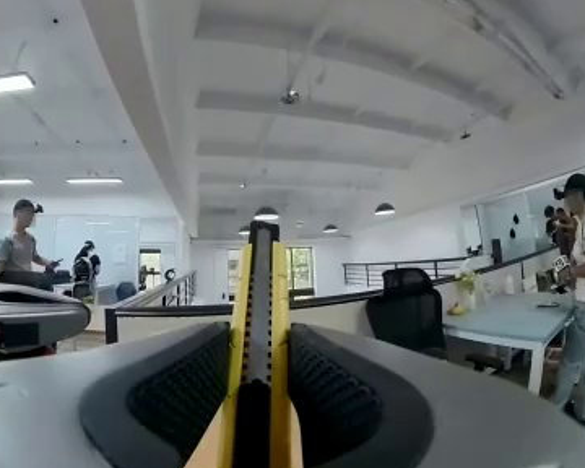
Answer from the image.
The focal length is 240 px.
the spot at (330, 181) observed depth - 6.95 m
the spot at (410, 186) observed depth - 6.31 m
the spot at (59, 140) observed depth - 3.44 m
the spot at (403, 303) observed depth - 1.39 m
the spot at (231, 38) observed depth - 2.04 m
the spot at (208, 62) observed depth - 2.58 m
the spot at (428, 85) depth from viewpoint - 2.97 m
